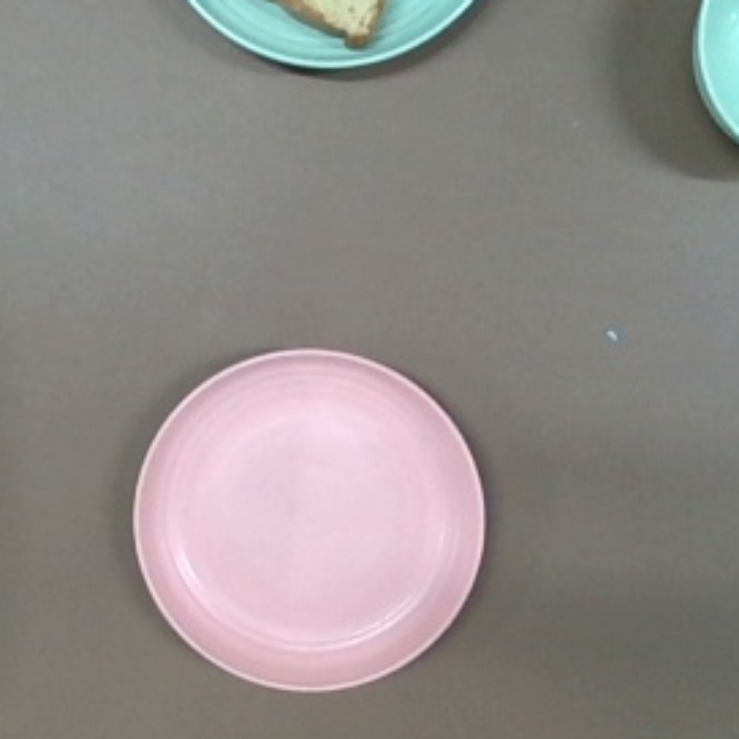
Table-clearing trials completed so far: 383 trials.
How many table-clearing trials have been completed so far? 383 trials
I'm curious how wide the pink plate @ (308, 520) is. 202 mm
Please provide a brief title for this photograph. Tableware on a Grey-Brown Surface
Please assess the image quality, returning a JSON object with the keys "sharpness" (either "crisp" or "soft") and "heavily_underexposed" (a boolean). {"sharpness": "soft", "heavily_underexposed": false}
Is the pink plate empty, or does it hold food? Empty
